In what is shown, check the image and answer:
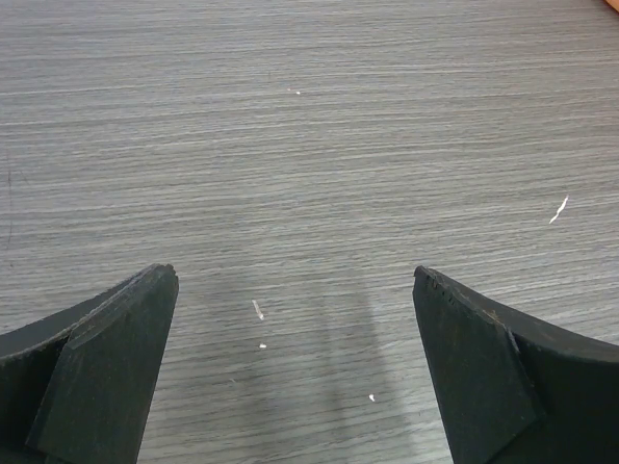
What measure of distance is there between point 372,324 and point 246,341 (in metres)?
0.062

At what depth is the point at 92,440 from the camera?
0.292ft

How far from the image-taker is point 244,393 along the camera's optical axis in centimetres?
18.3

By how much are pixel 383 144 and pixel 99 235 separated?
6.67 inches

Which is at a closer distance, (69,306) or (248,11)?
(69,306)

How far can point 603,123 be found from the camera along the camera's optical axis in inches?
10.87

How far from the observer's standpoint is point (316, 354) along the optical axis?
193mm

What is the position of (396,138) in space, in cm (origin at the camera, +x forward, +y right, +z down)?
(25.4, 5.4, -5.8)

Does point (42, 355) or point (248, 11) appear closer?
point (42, 355)

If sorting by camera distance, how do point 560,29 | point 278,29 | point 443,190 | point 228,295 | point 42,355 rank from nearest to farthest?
point 42,355 < point 228,295 < point 443,190 < point 278,29 < point 560,29

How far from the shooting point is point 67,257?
203 mm

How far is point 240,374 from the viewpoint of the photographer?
0.611 ft

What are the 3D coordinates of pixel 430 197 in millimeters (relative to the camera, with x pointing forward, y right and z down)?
(237, 70, -20)

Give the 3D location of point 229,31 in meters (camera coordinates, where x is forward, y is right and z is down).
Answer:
(0.283, -0.056, -0.141)

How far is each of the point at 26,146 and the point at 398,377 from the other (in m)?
0.238

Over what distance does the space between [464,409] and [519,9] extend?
33.6 centimetres

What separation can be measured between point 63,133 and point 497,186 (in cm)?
25.9

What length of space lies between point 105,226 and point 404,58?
0.733 feet

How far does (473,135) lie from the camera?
0.261 metres

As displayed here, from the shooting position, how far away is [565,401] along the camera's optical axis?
0.067 meters

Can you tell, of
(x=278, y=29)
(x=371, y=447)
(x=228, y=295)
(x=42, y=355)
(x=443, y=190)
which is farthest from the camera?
(x=278, y=29)

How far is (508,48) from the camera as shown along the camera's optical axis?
301mm

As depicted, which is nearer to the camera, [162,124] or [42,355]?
[42,355]
